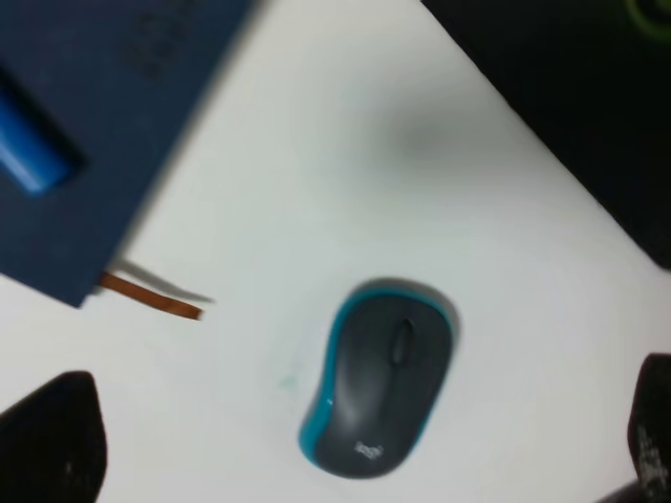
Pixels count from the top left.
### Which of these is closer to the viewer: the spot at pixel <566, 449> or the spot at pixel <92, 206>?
The spot at pixel <566, 449>

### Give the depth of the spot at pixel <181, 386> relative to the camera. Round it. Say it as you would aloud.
Twenty-nine centimetres

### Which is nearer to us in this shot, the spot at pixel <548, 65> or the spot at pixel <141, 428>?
The spot at pixel <141, 428>

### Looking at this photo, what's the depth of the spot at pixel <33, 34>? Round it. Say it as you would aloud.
Twenty-three centimetres

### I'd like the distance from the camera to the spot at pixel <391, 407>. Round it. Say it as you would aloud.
Twenty-seven centimetres

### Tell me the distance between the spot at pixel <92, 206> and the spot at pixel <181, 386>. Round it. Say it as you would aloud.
Nine centimetres

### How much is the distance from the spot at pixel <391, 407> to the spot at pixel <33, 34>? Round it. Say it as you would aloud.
Twenty centimetres

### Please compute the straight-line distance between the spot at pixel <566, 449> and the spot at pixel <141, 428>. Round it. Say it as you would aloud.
Eight centimetres

